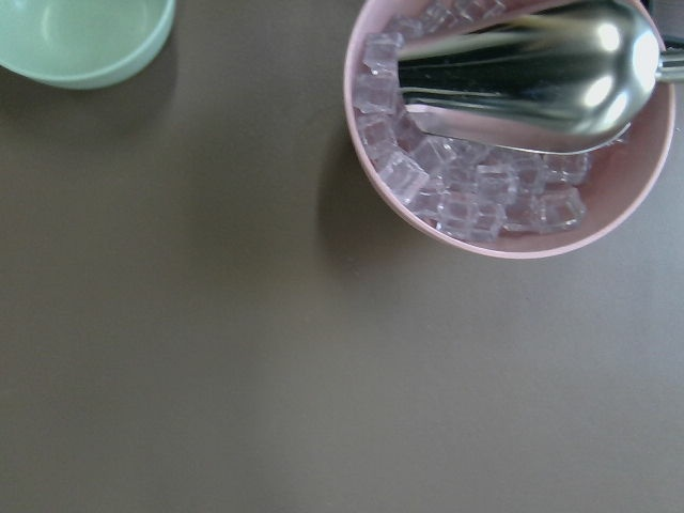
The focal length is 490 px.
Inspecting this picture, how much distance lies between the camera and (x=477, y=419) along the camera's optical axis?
36.7 cm

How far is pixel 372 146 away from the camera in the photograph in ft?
1.030

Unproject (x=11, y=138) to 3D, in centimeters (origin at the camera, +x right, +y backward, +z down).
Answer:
(-23.6, -34.9, -8.3)

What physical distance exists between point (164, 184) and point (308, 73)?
13.6 cm

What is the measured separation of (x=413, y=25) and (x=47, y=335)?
32.5 centimetres

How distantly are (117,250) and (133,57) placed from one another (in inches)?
5.15

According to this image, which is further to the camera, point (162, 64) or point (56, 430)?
point (162, 64)

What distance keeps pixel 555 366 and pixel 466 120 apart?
0.667ft

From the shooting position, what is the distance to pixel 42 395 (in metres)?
0.337

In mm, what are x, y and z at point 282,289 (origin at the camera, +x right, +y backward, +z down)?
(-44, -361, 25)

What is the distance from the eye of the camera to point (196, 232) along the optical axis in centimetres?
35.8

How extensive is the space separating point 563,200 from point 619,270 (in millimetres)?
110

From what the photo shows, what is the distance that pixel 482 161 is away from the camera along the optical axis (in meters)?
0.324

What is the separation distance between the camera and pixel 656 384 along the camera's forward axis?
0.384 meters

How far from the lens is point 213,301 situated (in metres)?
0.355

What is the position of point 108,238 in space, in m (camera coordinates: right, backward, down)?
(-0.167, -0.351, -0.011)

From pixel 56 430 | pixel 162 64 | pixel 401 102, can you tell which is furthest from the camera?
pixel 162 64

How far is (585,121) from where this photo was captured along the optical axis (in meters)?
0.288

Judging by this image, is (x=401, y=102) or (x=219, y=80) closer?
(x=401, y=102)

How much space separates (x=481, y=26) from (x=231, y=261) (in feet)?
0.749

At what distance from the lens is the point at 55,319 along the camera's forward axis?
0.342 m

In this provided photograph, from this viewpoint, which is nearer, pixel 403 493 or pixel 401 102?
pixel 401 102

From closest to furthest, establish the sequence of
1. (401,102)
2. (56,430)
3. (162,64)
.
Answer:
1. (401,102)
2. (56,430)
3. (162,64)
